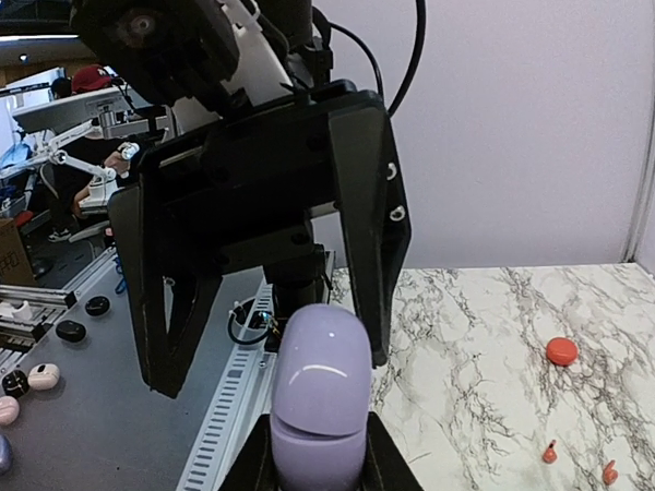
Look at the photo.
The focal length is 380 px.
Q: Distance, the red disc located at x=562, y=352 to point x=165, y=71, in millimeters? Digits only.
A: 550
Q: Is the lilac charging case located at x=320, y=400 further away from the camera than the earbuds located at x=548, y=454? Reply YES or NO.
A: NO
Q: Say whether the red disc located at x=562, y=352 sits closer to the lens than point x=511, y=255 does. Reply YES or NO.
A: YES
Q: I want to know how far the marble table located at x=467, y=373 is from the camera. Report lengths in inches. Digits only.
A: 18.0
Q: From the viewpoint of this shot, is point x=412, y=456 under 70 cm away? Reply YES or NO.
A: YES
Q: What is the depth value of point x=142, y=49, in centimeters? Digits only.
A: 8.5
